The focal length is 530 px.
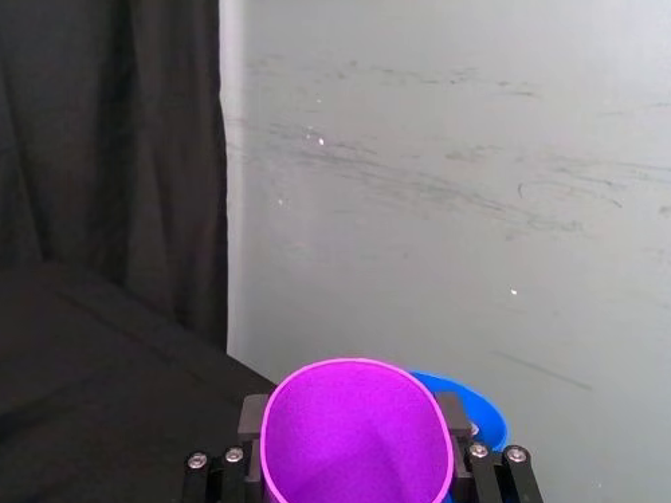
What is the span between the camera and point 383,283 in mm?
794

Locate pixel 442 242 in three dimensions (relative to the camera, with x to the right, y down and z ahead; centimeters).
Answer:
(14.1, -1.3, 70.9)

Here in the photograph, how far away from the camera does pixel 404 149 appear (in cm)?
70.8

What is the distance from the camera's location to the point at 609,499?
2.153 ft

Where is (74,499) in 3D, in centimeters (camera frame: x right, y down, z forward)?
(-19.5, 18.5, 38.5)

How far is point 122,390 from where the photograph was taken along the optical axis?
1.666ft

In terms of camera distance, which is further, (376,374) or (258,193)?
(258,193)

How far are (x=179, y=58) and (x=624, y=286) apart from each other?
0.681 m

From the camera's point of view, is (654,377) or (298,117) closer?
(654,377)

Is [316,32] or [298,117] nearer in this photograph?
[316,32]

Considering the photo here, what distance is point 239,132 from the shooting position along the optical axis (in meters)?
0.908

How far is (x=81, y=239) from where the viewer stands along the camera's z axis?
0.815 meters

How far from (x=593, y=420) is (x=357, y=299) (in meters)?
0.357

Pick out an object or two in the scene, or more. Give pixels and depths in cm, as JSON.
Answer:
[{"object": "purple cup", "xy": [353, 450], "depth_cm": 16.2}]

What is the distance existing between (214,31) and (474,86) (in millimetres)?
430

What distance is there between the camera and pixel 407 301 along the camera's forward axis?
77.2 cm

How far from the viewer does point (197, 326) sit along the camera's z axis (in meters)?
0.974

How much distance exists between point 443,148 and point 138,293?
567 millimetres
